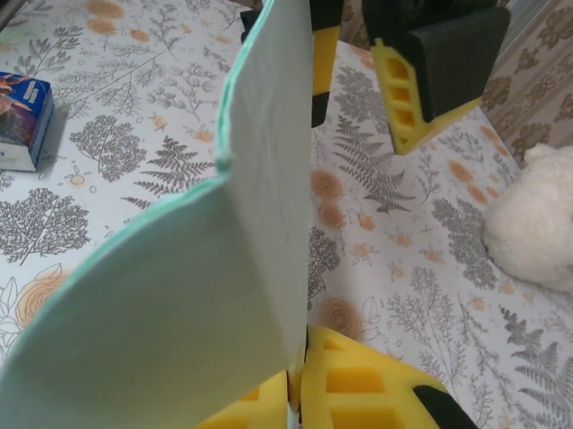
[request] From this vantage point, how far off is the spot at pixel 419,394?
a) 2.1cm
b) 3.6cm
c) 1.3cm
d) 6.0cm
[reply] d) 6.0cm
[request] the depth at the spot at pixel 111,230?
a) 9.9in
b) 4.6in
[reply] a) 9.9in
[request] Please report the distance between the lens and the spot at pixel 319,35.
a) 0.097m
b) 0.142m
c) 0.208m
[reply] c) 0.208m
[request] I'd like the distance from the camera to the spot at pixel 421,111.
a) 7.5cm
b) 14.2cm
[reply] b) 14.2cm
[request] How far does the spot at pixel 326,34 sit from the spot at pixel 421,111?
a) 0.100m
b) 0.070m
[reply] a) 0.100m
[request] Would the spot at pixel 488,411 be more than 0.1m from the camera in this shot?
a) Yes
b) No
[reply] a) Yes
